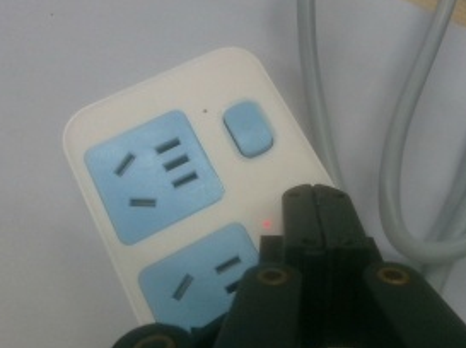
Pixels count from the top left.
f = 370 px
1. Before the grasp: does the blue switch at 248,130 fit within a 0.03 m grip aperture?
yes
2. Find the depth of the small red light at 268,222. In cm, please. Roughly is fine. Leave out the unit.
11
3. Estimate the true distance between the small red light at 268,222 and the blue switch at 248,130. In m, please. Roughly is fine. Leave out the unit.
0.03
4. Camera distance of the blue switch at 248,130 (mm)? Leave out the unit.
117
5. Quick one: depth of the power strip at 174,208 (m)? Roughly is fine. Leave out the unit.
0.11
